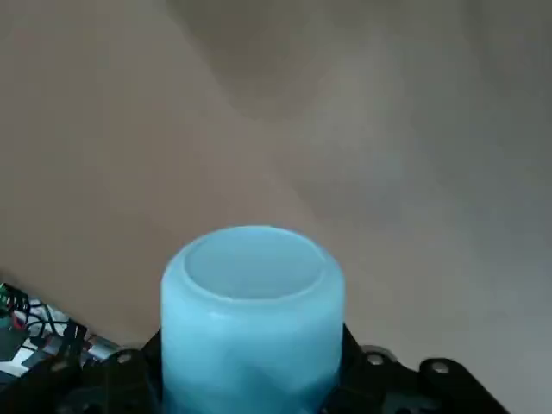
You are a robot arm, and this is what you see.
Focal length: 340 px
Q1. Estimate the distance from the camera to pixel (241, 195).
[A] 17 cm [B] 29 cm
A1. [B] 29 cm

Q2. Is it more than 4 cm from the camera to the blue cup at pixel (253, 319)?
[A] No [B] Yes
A2. [B] Yes

Q3. Please compare pixel (166, 101) and pixel (356, 30) and say which is nearer to the camera.
[A] pixel (356, 30) [B] pixel (166, 101)
A3. [A] pixel (356, 30)

Q4. camera to pixel (302, 292) distance pls
[A] 7 cm [B] 4 cm [C] 3 cm [D] 10 cm
A4. [D] 10 cm

Q5. distance camera pixel (418, 217)
[A] 43 cm [B] 64 cm [C] 28 cm [D] 97 cm
A5. [C] 28 cm

Q6. What distance separates pixel (488, 270) from the camera?
[A] 105 cm [B] 32 cm [C] 58 cm
A6. [B] 32 cm

Q7. How far is pixel (346, 124) from where the picture was taken?
[A] 176 cm [B] 45 cm [C] 23 cm [D] 89 cm
A7. [C] 23 cm

Q8. Based on this photo, what's the distance between the blue cup at pixel (253, 319) and pixel (418, 217)?
[A] 23 cm [B] 38 cm [C] 61 cm
A8. [A] 23 cm

